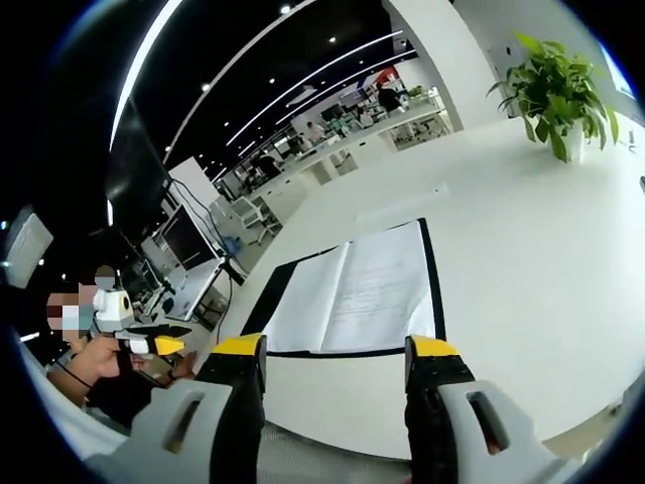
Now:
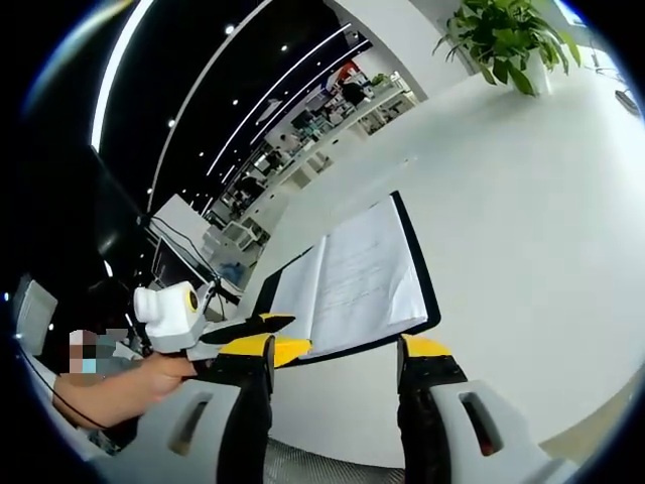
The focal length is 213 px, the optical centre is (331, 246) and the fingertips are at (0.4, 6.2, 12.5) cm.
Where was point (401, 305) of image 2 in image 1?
[417, 324]
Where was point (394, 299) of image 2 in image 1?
[411, 319]
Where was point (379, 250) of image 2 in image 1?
[401, 271]
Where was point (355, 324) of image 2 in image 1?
[371, 332]
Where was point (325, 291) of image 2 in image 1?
[344, 297]
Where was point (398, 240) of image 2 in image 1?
[420, 266]
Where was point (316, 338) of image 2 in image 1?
[331, 337]
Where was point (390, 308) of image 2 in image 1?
[406, 325]
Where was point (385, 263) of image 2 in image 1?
[405, 284]
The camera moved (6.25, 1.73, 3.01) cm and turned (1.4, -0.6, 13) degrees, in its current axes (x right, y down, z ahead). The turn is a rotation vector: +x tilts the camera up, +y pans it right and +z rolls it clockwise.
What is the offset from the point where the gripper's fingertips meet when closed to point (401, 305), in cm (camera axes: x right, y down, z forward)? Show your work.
Same point in image 1: (417, 324)
Lens distortion: too large to triangulate
Depth by eye ~ 23.5 cm
Right of the camera ~ 8.3 cm
Down from the camera ~ 6.9 cm
From the fingertips = (right, down, depth) - fingertips = (8.3, 6.9, 23.5) - (0.4, 6.2, 12.5) = (7.9, 0.7, 11.0) cm
Is that point where the fingertips would close? no
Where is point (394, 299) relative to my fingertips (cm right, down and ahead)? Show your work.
Same point in image 1: (411, 319)
Lens distortion: too large to triangulate
Depth by eye ~ 24.8 cm
Right of the camera ~ 7.8 cm
Down from the camera ~ 6.6 cm
From the fingertips = (right, down, depth) - fingertips = (7.8, 6.6, 24.8) - (0.4, 6.2, 12.5) = (7.4, 0.4, 12.3) cm
Is that point where the fingertips would close? no
